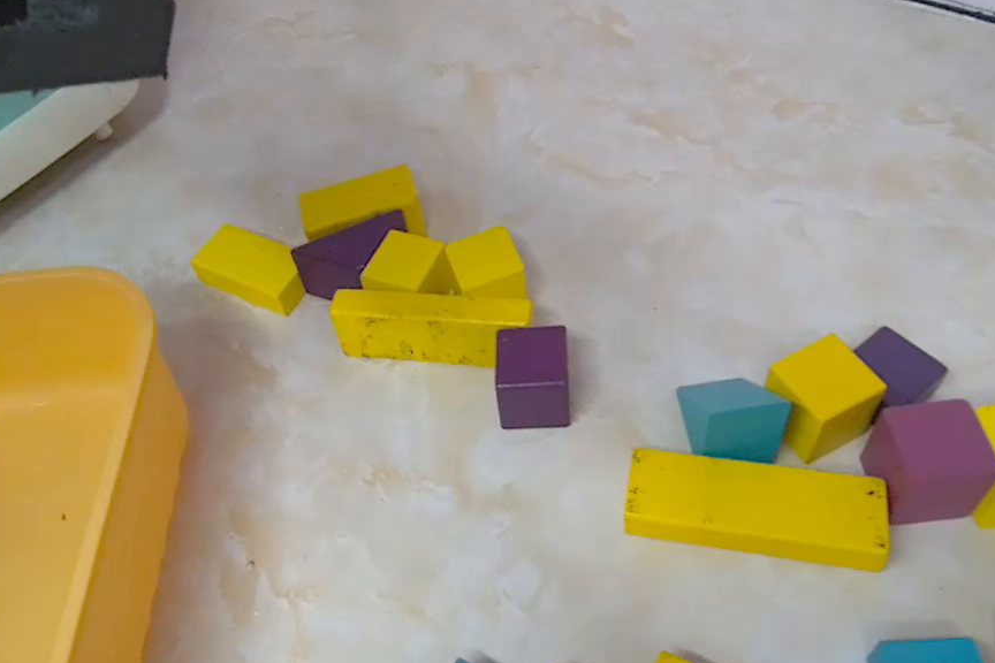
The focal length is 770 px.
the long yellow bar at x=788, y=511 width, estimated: 3.2 centimeters
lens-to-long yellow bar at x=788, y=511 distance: 28.0 centimeters
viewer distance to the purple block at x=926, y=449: 26.9 centimeters
